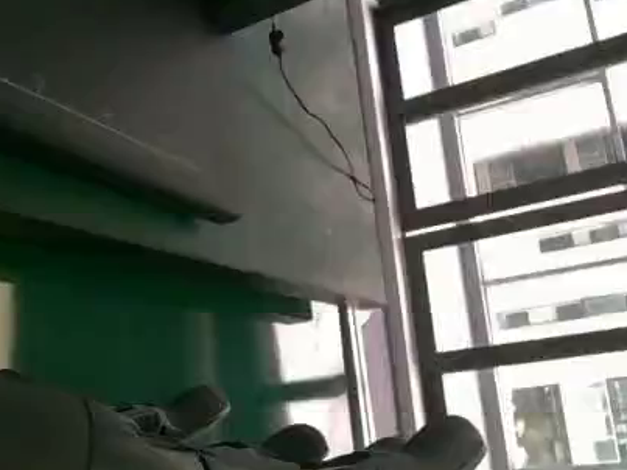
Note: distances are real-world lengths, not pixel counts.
[INFO] Euclidean distance point column 58, row 355 to point column 182, row 375: 12.6 centimeters
[INFO] depth to point column 58, row 355: 40.3 centimeters
[INFO] 3D distance between point column 64, row 349 and point column 361, row 285: 43.5 centimeters
[INFO] point column 263, row 171 vs point column 361, row 285 closest: Point column 263, row 171
